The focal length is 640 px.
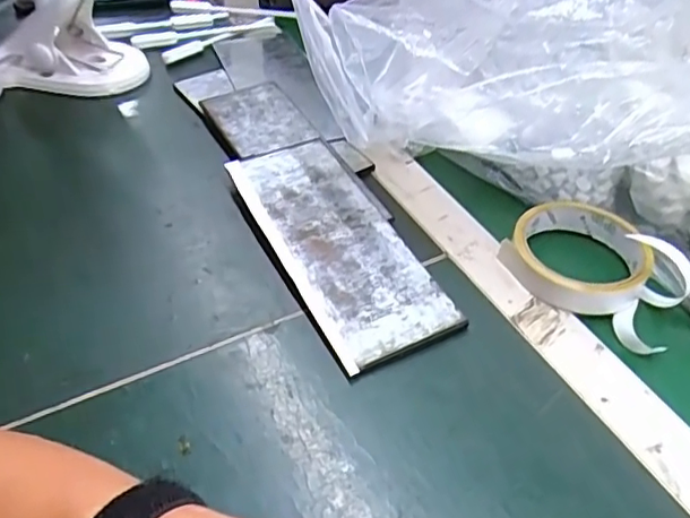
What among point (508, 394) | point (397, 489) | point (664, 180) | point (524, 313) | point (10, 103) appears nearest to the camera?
point (397, 489)

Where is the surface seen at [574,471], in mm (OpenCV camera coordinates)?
(120, 111, 335)

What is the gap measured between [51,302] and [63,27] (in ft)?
1.074

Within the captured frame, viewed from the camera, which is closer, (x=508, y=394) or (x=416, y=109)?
(x=508, y=394)

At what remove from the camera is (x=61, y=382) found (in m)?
0.363

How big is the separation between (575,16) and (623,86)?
55mm

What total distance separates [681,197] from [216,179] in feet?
1.102

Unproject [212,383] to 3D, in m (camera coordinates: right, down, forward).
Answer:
(-0.076, 0.072, 0.366)

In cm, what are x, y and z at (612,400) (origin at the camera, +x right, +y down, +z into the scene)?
(15.4, 8.2, 36.7)

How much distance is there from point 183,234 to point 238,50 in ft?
0.950

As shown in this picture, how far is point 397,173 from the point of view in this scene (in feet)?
1.690

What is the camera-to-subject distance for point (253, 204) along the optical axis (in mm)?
461

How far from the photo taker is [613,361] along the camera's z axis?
0.386m

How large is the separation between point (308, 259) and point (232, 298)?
0.183ft

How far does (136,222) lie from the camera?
0.471 metres

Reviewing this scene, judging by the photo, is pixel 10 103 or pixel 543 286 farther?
pixel 10 103

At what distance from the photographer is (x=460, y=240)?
1.503 ft

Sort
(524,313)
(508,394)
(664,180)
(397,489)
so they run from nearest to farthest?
(397,489)
(508,394)
(524,313)
(664,180)

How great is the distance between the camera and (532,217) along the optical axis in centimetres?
45.2

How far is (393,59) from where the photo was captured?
445mm

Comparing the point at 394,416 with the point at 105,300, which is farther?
the point at 105,300

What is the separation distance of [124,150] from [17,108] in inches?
4.73

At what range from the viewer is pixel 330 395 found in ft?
1.198
